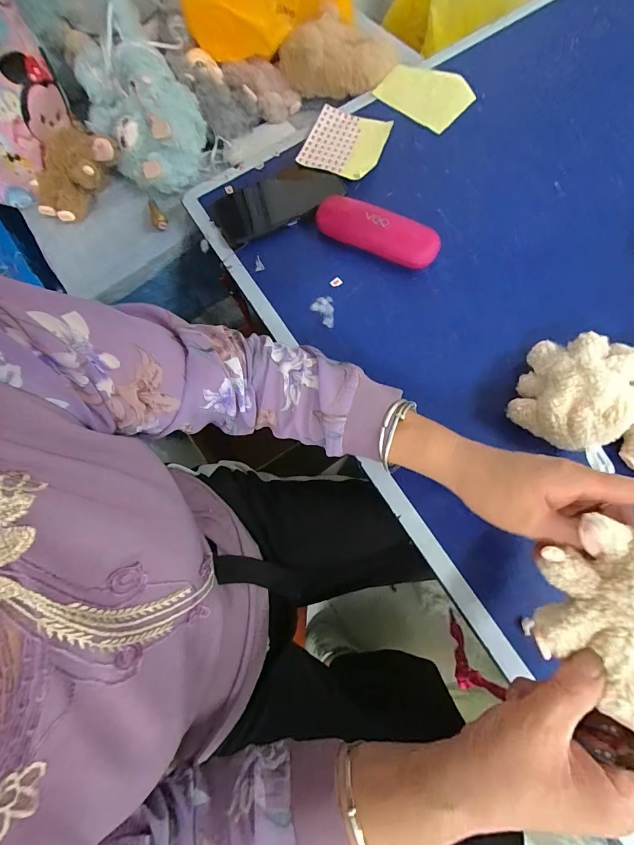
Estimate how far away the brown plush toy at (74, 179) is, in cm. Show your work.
Endpoints: (82, 126), (49, 217)
True size ≈ 13.5 cm
Apparent size = √((82 - 49)² + (217 - 126)²) = 97 px
Focal length ≈ 360 px
Distance from the camera = focal length · true size / apparent size = 360 · 13.5 / 97 = 50.1 cm
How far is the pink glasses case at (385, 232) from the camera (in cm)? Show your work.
Endpoints: (316, 208), (437, 255)
True size ≈ 15.7 cm
Apparent size = √((437 - 316)² + (255 - 208)²) = 130 px
Distance from the camera = focal length · true size / apparent size = 360 · 15.7 / 130 = 43.5 cm
